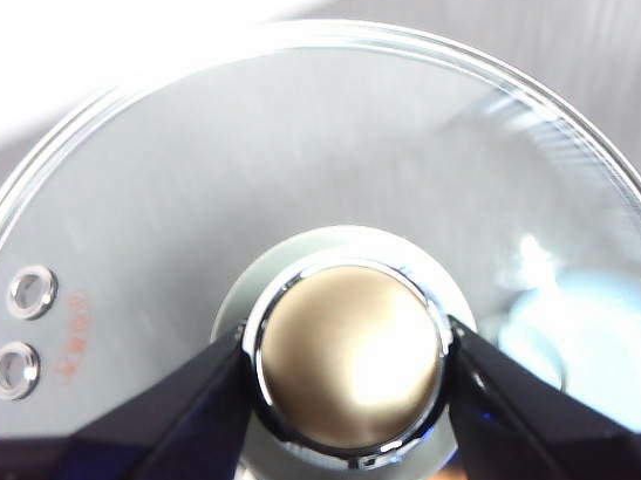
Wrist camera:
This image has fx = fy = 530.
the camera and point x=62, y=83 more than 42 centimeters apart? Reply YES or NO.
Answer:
YES.
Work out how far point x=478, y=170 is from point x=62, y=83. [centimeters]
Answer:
The distance is about 51.4 centimeters.
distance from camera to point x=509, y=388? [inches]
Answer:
Depth: 3.6 inches.
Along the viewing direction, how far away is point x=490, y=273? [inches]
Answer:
20.8 inches or so.
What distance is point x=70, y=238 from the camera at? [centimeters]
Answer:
59.5 centimeters.
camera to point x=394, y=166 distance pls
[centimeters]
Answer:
61.3 centimeters, roughly.
